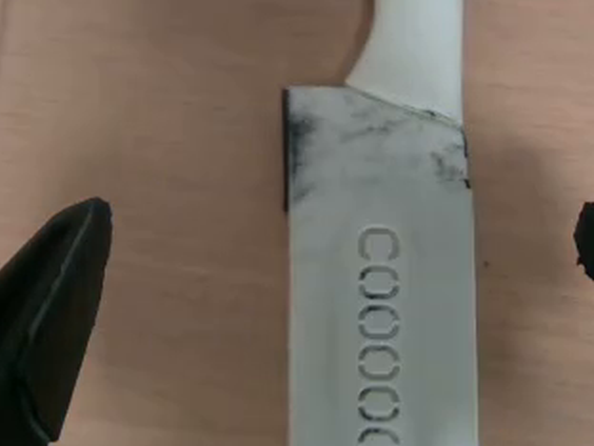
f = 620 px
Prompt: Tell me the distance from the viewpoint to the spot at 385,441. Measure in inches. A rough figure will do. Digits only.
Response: 5

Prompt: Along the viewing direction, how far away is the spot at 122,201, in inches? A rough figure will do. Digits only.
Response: 6

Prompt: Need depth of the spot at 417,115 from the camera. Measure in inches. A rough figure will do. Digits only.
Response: 6

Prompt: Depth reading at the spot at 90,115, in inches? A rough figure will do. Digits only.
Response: 6

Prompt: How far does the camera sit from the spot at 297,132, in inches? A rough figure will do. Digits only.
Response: 6

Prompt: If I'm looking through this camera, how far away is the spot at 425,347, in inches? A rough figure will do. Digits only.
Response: 5

